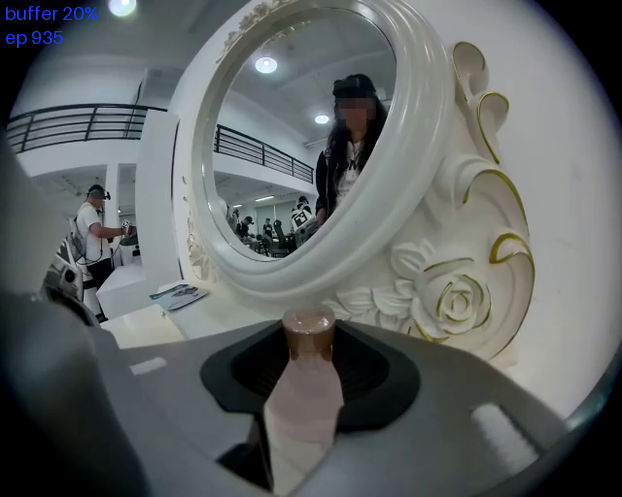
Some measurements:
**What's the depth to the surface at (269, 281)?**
~6.7 in

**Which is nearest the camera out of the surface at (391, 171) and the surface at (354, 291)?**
the surface at (391, 171)

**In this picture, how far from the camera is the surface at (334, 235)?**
~4.7 in

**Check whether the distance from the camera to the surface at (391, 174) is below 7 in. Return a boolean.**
true

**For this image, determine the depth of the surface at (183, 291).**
~11.7 in

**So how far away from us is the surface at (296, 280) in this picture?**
~5.8 in

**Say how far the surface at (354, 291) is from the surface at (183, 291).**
~16.1 in

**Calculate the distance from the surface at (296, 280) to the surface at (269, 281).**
~1.7 in

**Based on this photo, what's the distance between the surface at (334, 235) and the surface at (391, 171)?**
~2.5 in

